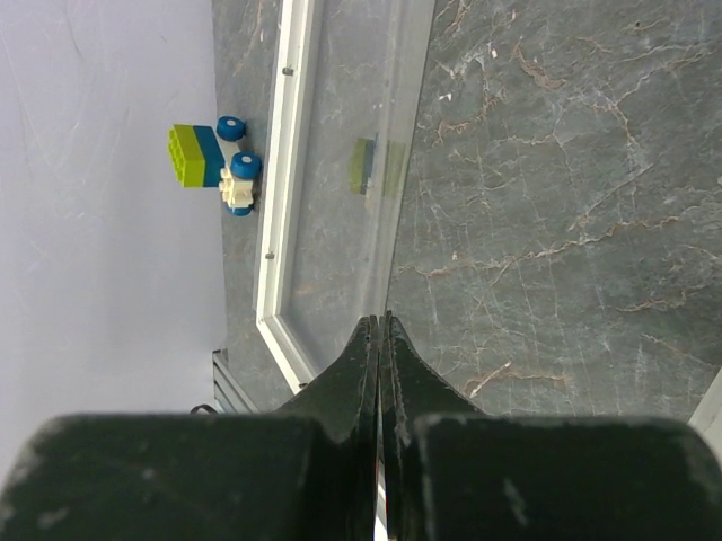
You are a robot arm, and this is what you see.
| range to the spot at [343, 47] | 12.2 in |
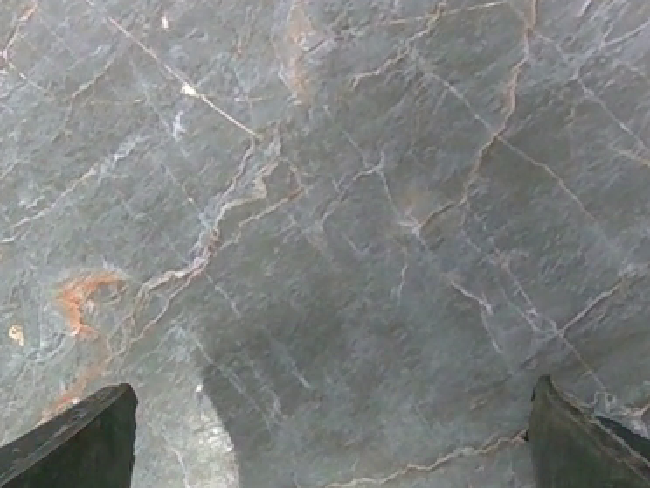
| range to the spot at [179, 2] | 6.9 in |
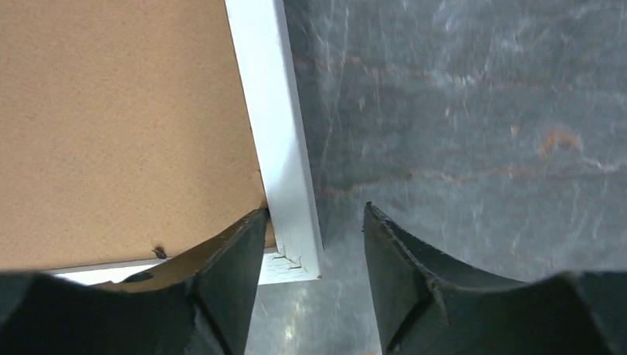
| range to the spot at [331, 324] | 7.6 in |
